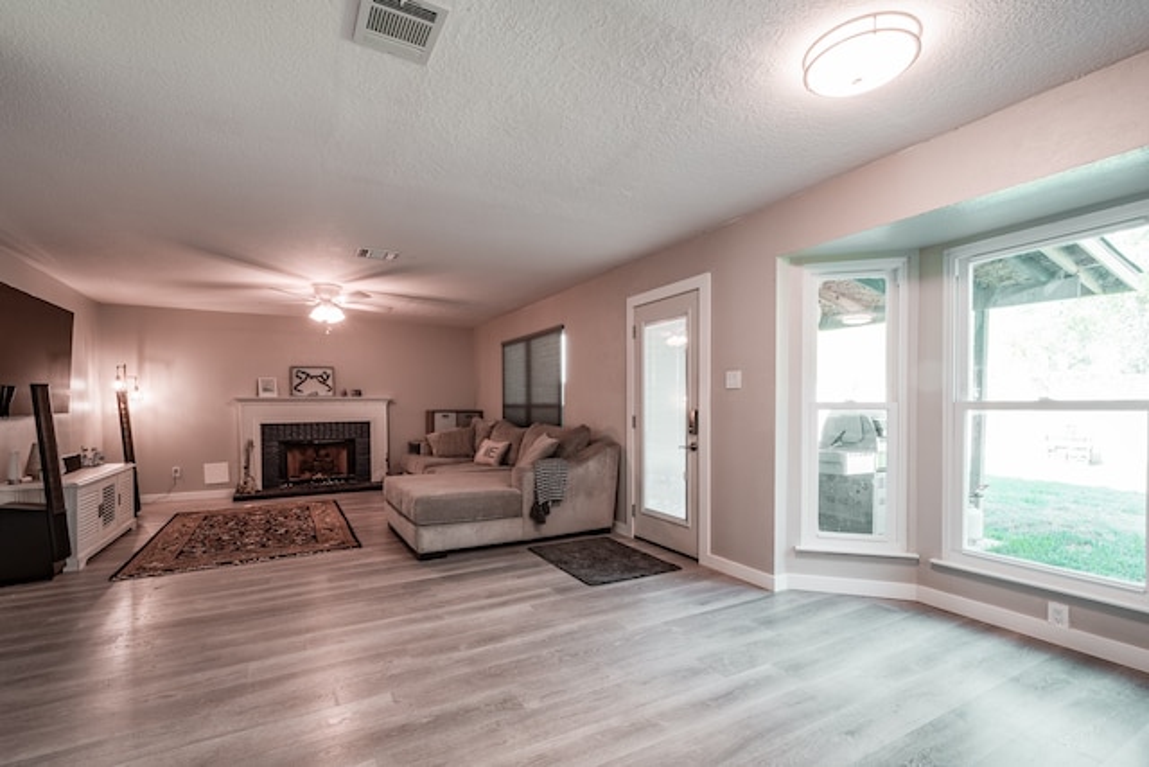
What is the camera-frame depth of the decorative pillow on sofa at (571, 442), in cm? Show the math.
Edges: (559, 441), (591, 441)
Physical span across the line of sight ≈ 28.8 cm
Span in the image = 591 - 559 = 32 px
Focal length ≈ 520 px
Depth = focal length × physical span / span in the image = 520 × 28.8 / 32 = 468.0 cm
